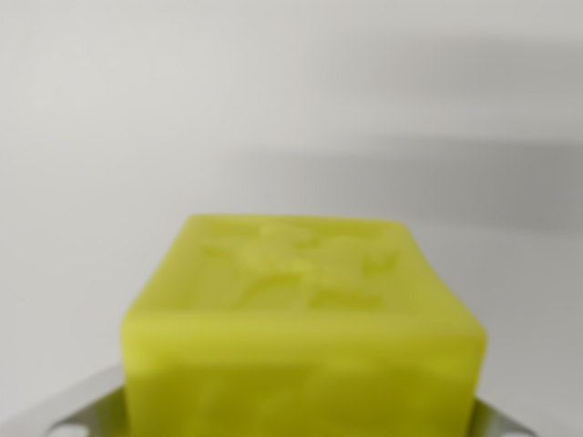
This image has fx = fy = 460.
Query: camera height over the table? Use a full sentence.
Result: The camera is 31 centimetres above the table.
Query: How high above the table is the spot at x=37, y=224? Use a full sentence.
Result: Measured up from the table, the spot at x=37, y=224 is at 0 centimetres.
